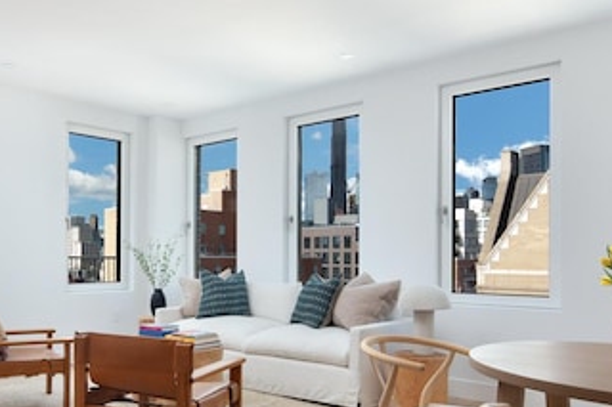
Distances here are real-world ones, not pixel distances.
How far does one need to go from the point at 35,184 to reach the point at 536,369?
4729 millimetres

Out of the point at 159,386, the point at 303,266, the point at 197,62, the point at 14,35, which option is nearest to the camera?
the point at 159,386

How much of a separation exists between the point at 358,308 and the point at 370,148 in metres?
1.48

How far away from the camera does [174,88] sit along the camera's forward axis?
5.53m

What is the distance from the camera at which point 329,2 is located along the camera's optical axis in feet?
12.6

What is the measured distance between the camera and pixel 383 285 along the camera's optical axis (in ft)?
15.3

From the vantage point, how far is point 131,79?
203 inches

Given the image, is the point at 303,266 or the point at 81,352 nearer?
the point at 81,352

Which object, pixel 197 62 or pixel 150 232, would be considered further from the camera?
pixel 150 232

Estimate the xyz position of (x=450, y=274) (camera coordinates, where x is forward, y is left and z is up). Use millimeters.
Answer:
(4958, -1089, -571)

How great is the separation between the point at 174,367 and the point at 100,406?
525 millimetres

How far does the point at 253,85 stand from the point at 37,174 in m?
2.15

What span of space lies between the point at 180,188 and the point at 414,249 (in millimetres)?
2855

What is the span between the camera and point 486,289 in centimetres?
483

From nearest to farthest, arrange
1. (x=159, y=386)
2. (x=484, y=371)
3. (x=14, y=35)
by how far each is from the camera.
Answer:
(x=484, y=371)
(x=159, y=386)
(x=14, y=35)

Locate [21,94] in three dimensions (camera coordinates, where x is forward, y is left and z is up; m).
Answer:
(5.27, 2.59, 1.00)

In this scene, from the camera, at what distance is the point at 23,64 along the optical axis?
462cm

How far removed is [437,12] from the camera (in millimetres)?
4118

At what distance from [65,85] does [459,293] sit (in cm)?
377

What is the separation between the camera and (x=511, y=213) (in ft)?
15.8

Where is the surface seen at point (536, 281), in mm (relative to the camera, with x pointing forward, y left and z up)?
(4646, -1601, -583)

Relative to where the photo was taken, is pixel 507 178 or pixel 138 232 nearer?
pixel 507 178

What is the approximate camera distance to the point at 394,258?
514 centimetres
